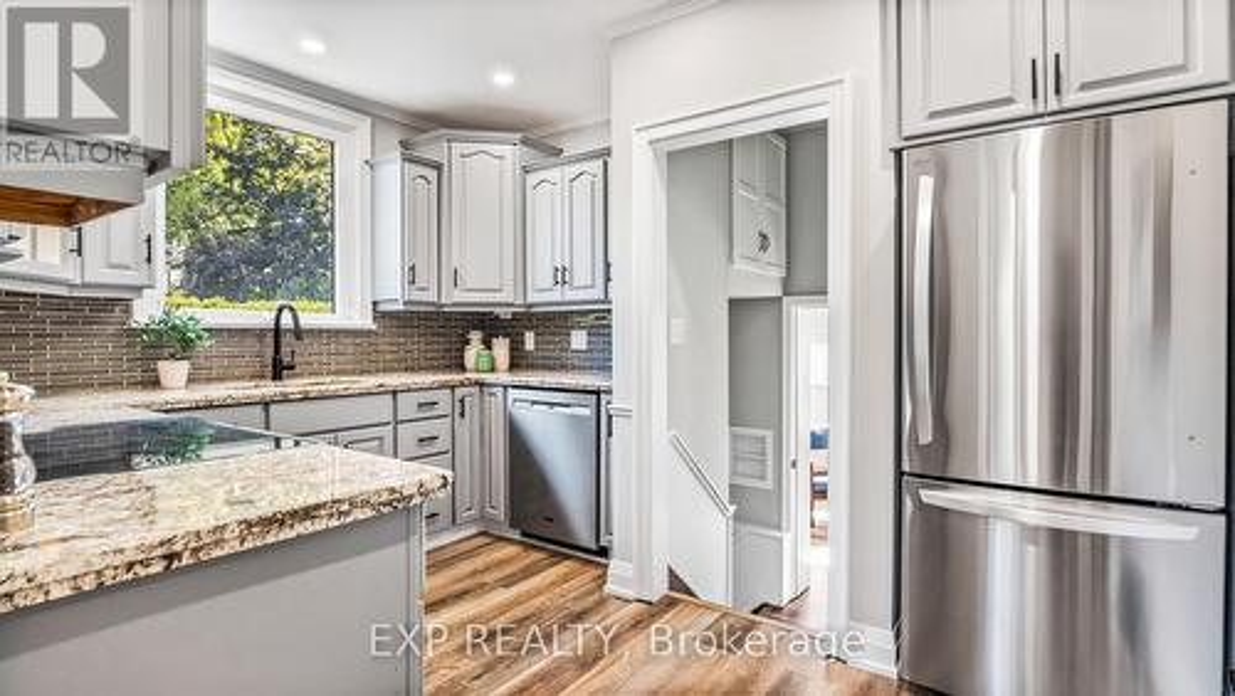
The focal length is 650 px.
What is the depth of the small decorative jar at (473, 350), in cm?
431.4
